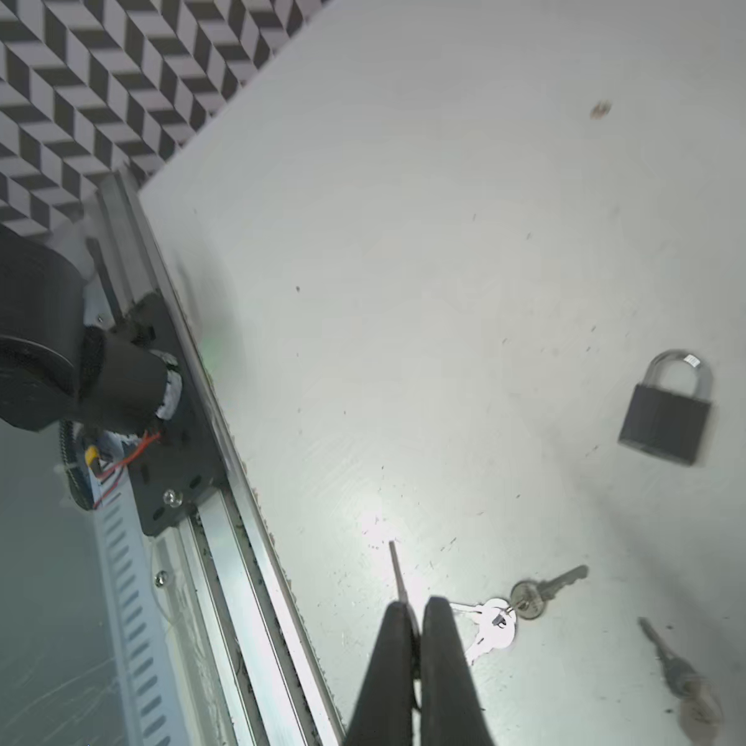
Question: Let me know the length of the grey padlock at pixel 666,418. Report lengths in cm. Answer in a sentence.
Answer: The overall length of the grey padlock at pixel 666,418 works out to 5.6 cm.

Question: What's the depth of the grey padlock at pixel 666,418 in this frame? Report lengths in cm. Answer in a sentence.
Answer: The grey padlock at pixel 666,418 has a depth from the camera of 19.5 cm.

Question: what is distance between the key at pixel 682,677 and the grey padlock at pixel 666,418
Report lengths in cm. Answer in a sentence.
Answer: Between the key at pixel 682,677 and the grey padlock at pixel 666,418, the distance is 10.2 cm.

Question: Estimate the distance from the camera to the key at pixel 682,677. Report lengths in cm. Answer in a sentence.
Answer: In this image, the depth of the key at pixel 682,677 is roughly 17.1 cm.

